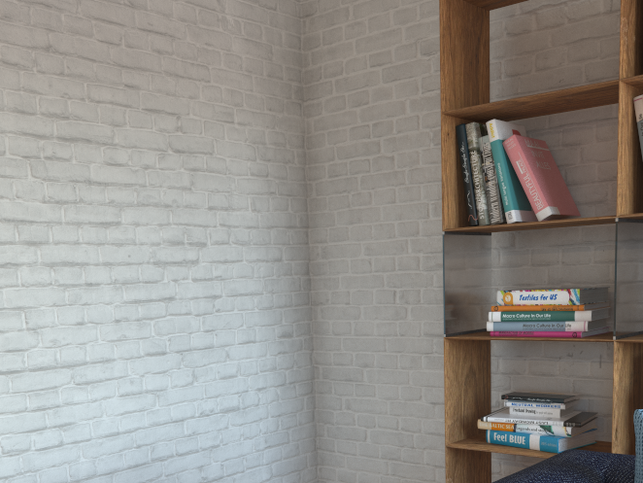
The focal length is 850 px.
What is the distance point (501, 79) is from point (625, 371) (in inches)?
52.1

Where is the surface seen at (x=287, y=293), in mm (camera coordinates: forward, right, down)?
(4083, -165, 249)

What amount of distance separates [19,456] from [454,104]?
2057mm

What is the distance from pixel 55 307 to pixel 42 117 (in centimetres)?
67

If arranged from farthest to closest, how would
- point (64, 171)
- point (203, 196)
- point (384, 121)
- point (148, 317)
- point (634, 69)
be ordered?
point (384, 121) > point (203, 196) > point (148, 317) > point (64, 171) > point (634, 69)

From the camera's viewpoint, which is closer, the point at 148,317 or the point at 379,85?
the point at 148,317

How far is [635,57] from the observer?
2965mm

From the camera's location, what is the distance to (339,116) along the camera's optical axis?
163 inches

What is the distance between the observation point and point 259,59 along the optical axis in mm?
4039

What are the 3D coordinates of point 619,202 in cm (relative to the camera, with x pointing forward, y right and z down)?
(287, 97, -12)

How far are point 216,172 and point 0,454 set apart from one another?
1.53 metres

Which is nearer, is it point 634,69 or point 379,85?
point 634,69

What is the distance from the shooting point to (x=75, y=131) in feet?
10.6

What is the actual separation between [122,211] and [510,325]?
5.08 feet

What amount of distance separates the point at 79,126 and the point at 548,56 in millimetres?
1796

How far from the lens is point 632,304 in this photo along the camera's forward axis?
2964 mm

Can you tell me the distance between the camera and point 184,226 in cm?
361

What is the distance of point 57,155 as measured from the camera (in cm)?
317

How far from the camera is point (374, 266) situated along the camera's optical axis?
3989 millimetres

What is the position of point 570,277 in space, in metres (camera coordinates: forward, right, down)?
(3.38, 0.98, 0.14)

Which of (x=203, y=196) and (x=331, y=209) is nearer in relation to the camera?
(x=203, y=196)

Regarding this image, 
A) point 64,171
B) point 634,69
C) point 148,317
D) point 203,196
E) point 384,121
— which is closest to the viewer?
point 634,69

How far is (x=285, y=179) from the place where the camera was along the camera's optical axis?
412 centimetres
